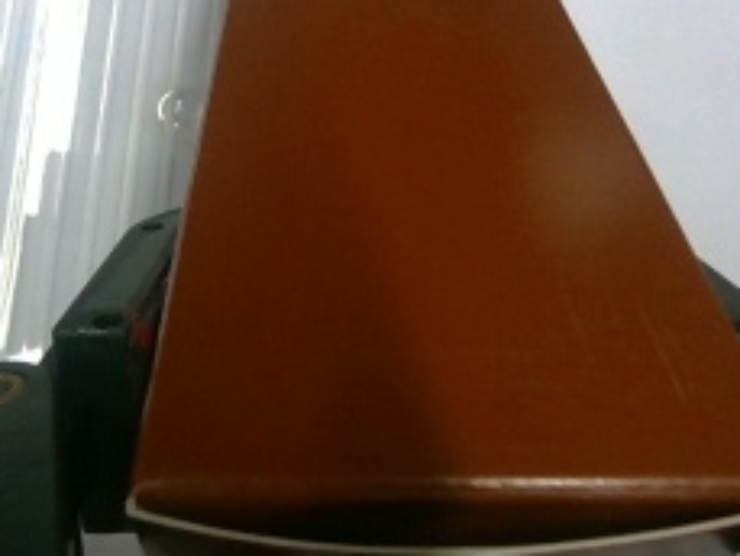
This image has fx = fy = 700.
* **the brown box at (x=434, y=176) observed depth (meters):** 0.085
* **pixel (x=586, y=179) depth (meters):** 0.088
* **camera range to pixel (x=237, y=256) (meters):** 0.075
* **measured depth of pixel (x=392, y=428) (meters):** 0.065
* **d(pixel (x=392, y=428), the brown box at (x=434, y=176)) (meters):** 0.034
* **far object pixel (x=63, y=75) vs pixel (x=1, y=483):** pixel (x=63, y=75)
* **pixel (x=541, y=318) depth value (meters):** 0.074
